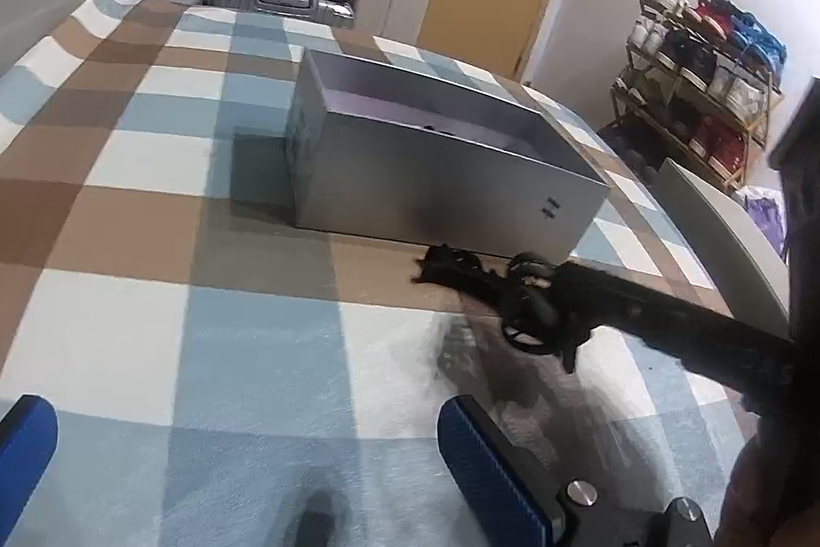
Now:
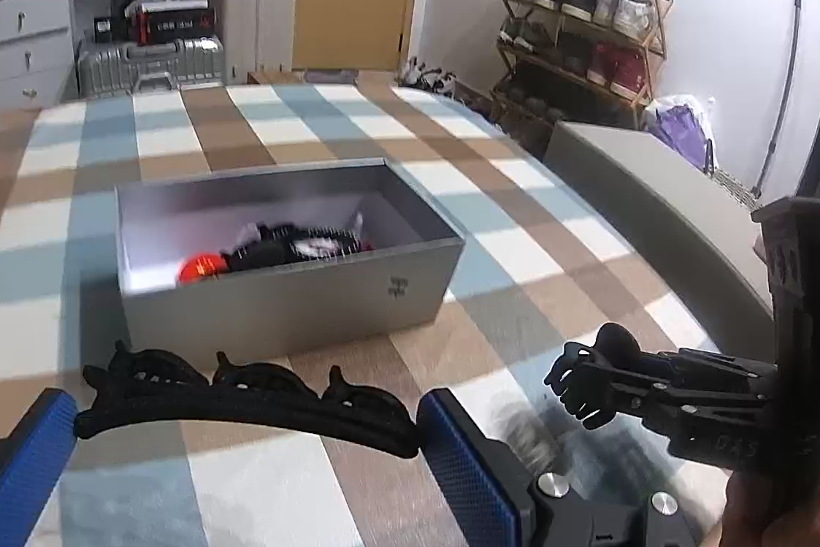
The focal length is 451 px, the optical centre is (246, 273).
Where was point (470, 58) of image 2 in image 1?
[579, 98]
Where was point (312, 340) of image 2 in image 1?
[465, 236]
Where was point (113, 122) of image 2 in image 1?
[264, 31]
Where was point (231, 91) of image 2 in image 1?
[377, 40]
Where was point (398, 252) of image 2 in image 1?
[561, 170]
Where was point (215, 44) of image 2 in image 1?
[347, 10]
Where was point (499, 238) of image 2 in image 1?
[612, 228]
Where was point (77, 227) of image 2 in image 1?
[231, 94]
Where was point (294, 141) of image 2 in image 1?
hidden
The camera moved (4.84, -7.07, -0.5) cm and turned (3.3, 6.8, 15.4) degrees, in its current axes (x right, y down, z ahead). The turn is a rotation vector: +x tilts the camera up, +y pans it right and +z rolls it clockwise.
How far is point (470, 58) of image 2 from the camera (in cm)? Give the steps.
Match in image 1: (579, 98)
Lens distortion: too large to triangulate
Depth ~ 188.4 cm
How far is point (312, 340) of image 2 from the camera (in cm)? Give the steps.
Match in image 1: (465, 236)
Lens distortion: too large to triangulate
Depth ~ 24.2 cm
